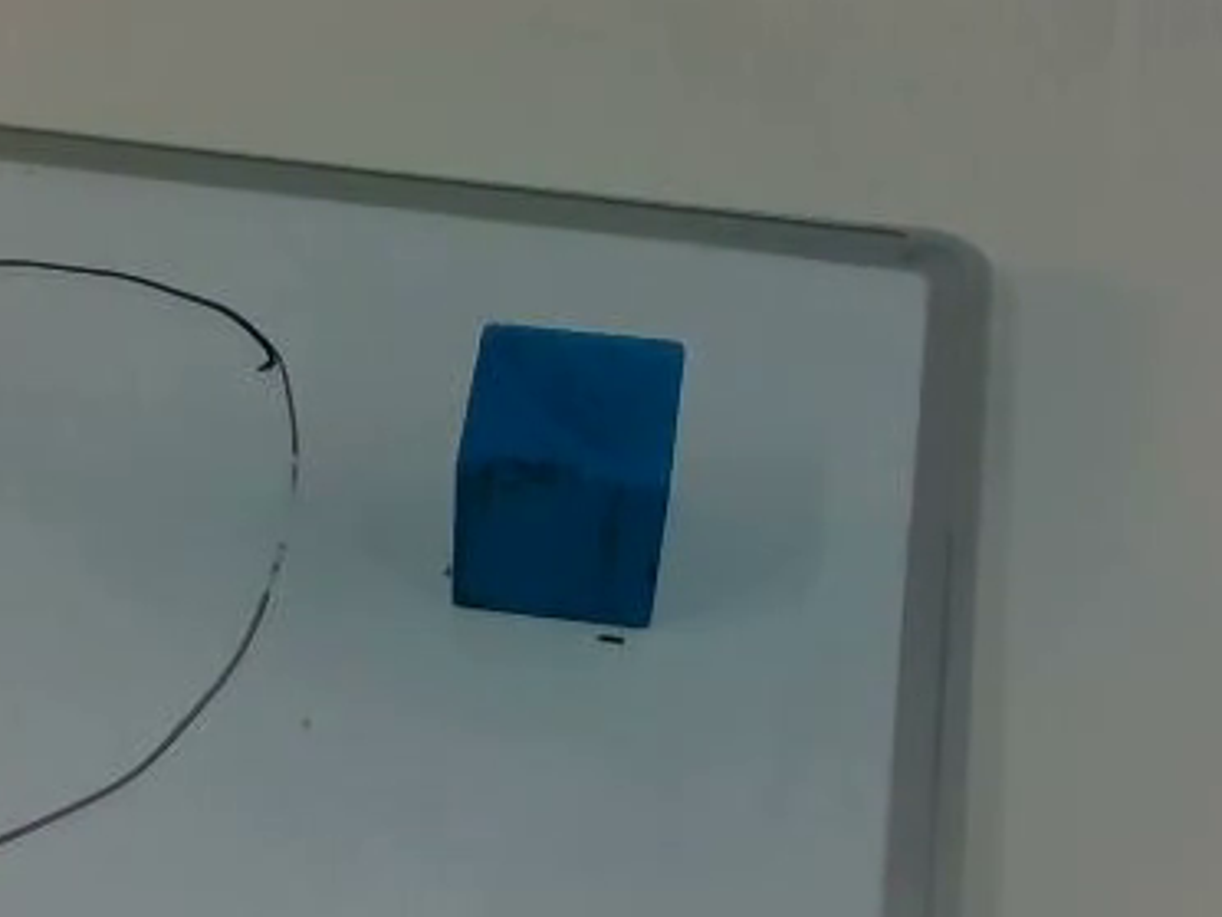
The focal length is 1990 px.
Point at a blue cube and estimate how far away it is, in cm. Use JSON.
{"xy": [569, 474], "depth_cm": 44.7}
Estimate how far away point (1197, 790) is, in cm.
45.6
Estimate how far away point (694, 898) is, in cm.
43.3
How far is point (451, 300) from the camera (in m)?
0.56
